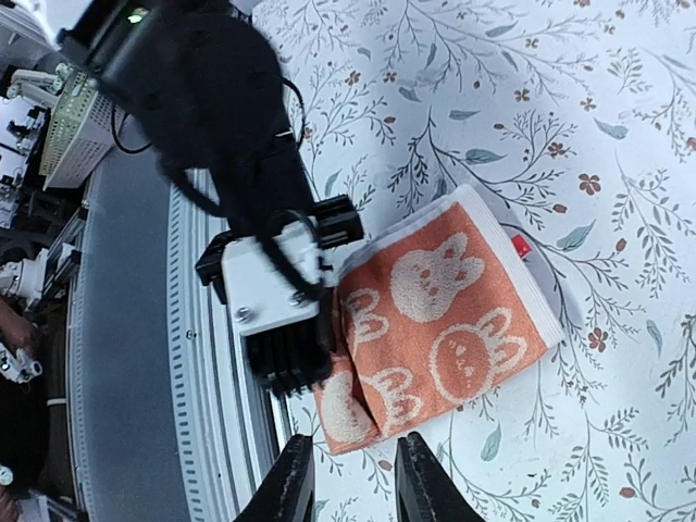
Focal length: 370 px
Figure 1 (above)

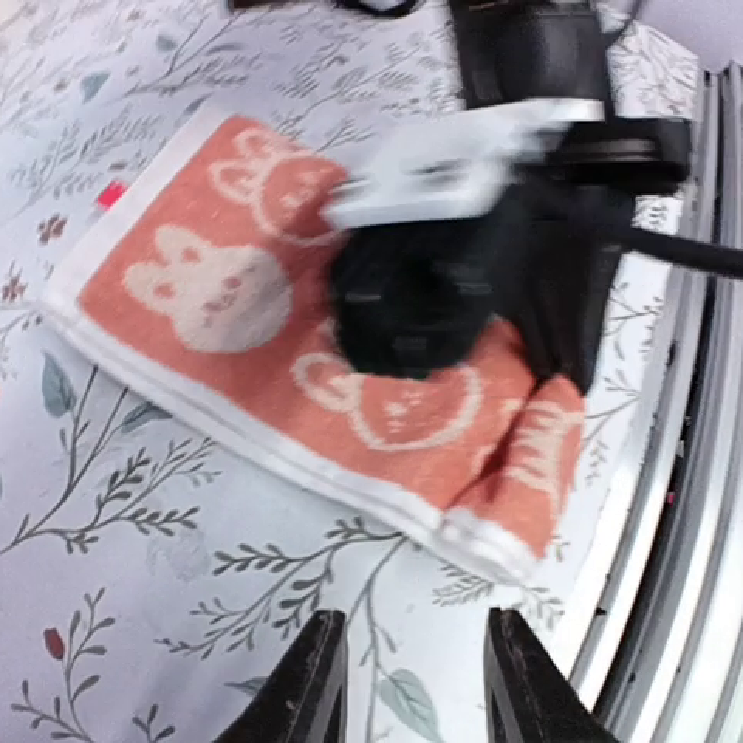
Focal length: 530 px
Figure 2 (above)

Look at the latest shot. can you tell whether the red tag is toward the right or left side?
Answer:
left
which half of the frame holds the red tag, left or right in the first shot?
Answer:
right
